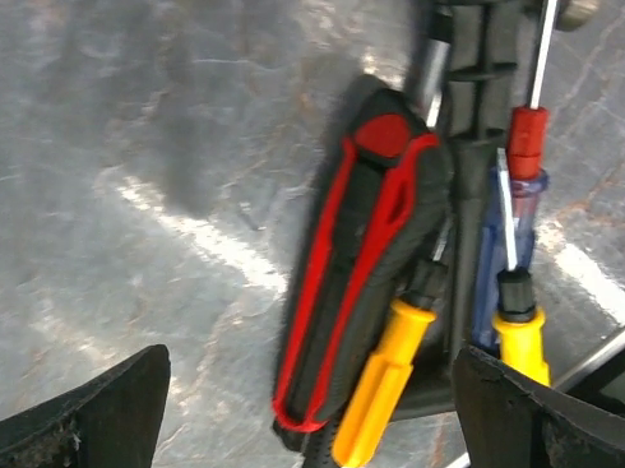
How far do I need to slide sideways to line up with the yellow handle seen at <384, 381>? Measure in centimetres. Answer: right 3.1 centimetres
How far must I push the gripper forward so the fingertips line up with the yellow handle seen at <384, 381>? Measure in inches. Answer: 0.9 inches
